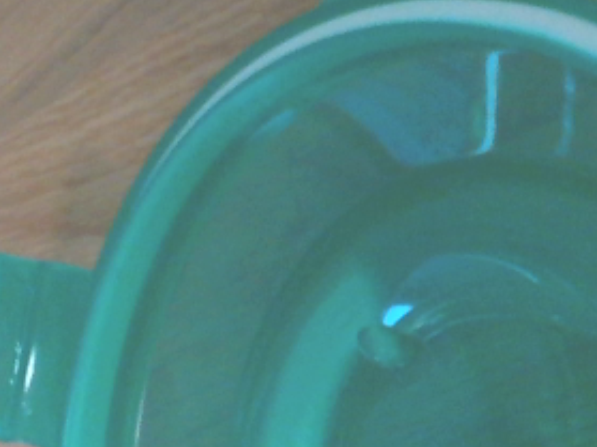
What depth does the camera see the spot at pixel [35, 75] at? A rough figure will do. That's 11 inches.
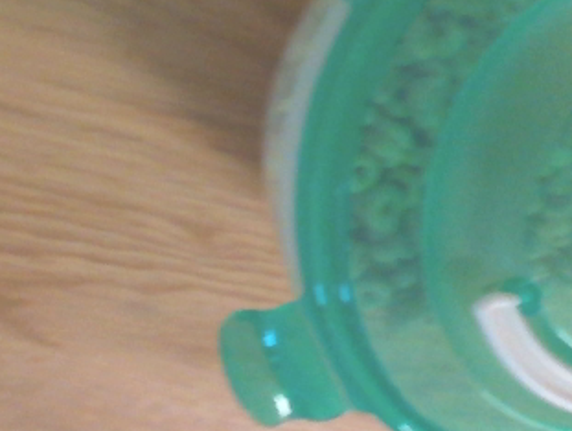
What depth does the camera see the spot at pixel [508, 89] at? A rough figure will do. That's 9 inches.
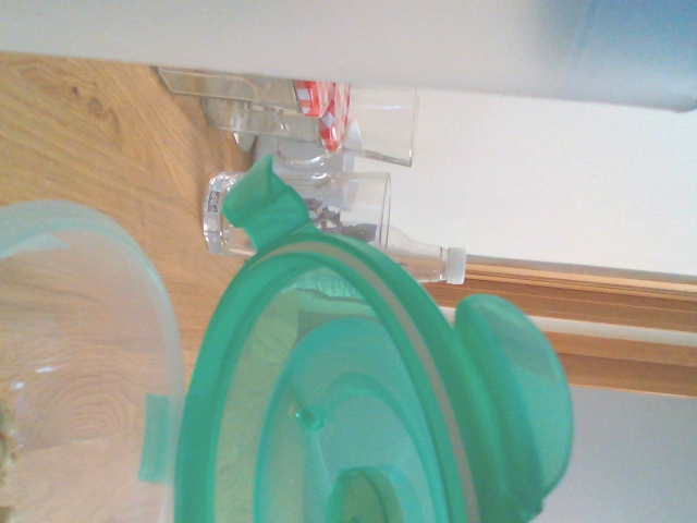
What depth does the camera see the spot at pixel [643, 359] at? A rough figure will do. That's 91 inches.
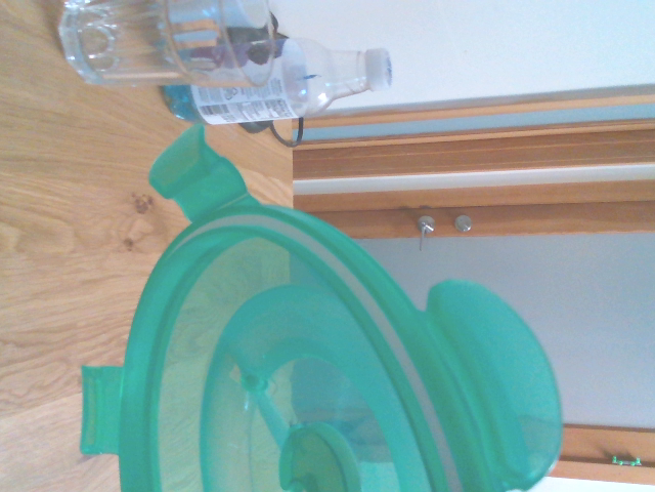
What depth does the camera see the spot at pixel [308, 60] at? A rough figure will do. That's 21 inches.
